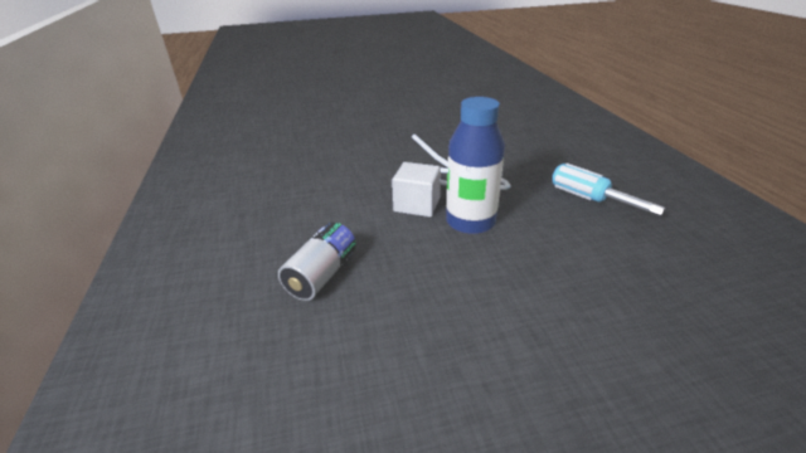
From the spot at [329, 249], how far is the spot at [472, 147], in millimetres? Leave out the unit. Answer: 141
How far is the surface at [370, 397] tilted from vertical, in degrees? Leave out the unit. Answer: 90
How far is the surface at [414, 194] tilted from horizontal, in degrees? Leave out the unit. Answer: 90
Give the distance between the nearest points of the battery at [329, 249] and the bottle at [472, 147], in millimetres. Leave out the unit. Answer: 95
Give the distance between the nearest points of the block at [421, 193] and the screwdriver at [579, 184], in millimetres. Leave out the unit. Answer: 119
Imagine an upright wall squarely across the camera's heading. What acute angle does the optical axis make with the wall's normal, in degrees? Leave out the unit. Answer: 36
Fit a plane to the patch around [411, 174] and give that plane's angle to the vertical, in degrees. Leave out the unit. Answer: 89
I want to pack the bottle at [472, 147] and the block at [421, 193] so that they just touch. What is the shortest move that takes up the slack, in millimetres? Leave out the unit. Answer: 14
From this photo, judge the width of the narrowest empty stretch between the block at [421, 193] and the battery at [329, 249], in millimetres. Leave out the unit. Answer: 76
